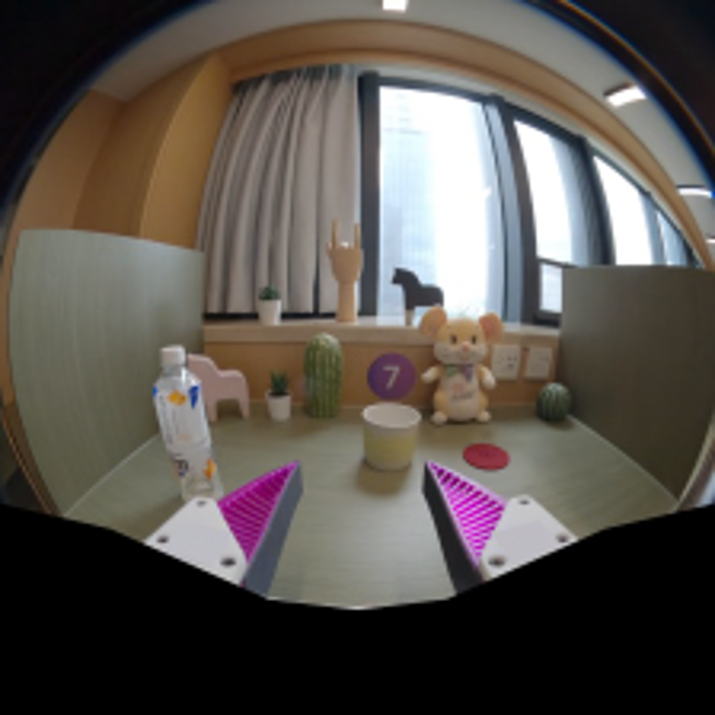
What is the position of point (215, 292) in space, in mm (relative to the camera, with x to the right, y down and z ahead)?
(-493, -223, 857)

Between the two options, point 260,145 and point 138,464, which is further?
point 260,145

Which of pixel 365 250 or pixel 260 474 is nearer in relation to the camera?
pixel 260 474

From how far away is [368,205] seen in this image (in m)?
1.048

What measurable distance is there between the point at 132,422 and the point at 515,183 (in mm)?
1677

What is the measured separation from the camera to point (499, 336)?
57.3 centimetres

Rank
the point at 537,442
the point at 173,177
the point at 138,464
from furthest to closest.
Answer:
the point at 173,177 > the point at 537,442 > the point at 138,464

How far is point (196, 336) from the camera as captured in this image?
637 mm

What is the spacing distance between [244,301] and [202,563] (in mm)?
919

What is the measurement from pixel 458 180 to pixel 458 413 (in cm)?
120.9

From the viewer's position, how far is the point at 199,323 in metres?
0.652

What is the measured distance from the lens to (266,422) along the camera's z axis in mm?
583

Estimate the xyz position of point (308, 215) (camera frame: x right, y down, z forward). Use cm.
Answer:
(-17.5, -49.0, 87.2)

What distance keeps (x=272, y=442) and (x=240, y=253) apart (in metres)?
0.653

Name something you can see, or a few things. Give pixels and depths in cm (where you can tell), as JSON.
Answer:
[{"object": "table", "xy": [352, 550], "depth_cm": 25.8}, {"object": "plush toy", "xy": [464, 368], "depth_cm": 57.9}, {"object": "cactus", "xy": [323, 378], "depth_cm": 58.7}, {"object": "pale cup", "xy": [391, 438], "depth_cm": 40.2}, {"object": "clear bottle", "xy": [183, 416]}]

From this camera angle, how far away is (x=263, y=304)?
66.4 centimetres

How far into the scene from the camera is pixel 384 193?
1.156m

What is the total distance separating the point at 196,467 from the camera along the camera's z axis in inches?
10.91
